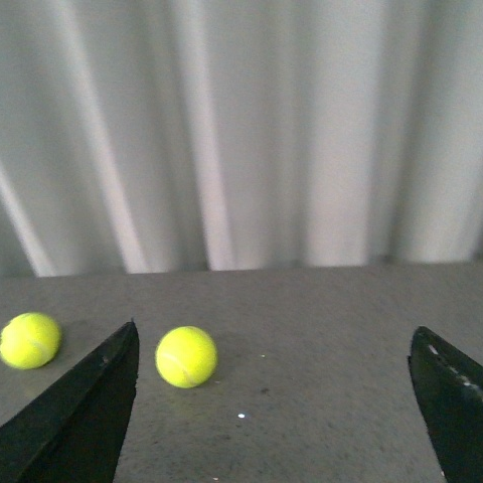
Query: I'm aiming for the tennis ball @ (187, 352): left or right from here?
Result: left
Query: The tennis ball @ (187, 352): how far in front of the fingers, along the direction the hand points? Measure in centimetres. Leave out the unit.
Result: 25.1
